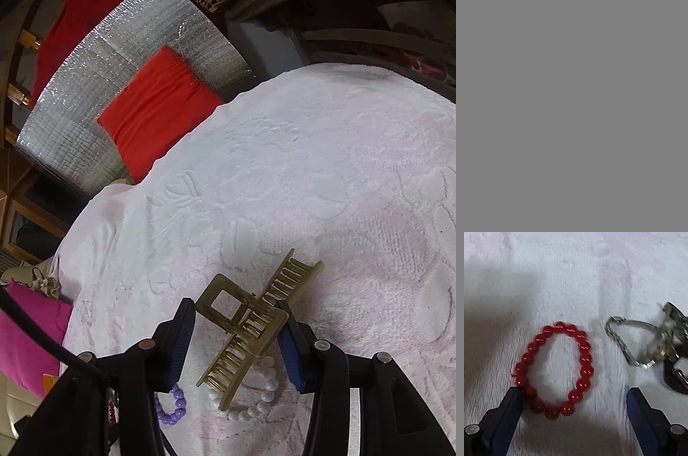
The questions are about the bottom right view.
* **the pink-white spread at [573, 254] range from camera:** 0.185m.
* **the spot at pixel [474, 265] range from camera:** 0.170m.
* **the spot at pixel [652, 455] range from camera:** 0.072m.
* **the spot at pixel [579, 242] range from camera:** 0.194m.
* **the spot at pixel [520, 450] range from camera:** 0.106m.
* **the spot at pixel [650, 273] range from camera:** 0.183m.
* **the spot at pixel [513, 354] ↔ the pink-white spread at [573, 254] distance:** 0.117m.
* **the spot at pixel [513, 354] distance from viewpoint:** 0.134m.
